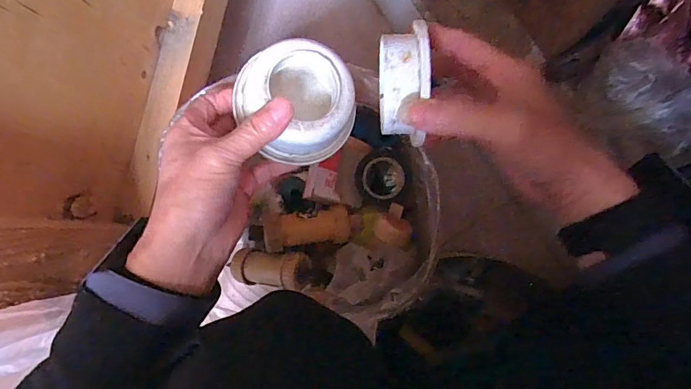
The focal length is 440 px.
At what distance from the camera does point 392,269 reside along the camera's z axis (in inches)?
16.05

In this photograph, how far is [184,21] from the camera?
40.9cm

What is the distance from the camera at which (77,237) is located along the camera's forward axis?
1.018 ft

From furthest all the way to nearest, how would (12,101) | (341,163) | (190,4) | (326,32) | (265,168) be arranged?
(326,32)
(341,163)
(190,4)
(265,168)
(12,101)

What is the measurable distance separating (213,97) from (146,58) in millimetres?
96

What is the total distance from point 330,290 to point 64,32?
0.293 metres

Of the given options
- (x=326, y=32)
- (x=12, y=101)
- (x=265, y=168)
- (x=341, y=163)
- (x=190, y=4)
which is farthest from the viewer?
(x=326, y=32)

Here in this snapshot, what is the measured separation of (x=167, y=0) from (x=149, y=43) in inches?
1.85

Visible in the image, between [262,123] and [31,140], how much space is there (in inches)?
6.02

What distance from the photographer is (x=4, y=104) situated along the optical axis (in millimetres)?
260

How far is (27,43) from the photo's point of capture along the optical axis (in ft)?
0.872

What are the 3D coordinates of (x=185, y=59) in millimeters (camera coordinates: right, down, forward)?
(-150, -126, 408)

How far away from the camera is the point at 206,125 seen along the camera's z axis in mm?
333

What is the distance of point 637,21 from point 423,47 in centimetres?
24.3

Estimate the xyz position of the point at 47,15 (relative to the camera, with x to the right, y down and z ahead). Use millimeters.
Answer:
(-189, -113, 275)

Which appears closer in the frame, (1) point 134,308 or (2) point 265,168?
(1) point 134,308

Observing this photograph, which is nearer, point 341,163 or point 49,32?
point 49,32

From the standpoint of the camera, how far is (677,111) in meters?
0.379

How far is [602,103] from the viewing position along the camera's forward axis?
401 millimetres

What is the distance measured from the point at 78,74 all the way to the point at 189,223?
0.146 meters

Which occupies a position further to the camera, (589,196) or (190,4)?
(190,4)

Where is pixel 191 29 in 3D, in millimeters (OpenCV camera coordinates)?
(-144, -154, 408)

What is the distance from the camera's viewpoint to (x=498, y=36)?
1.475 feet
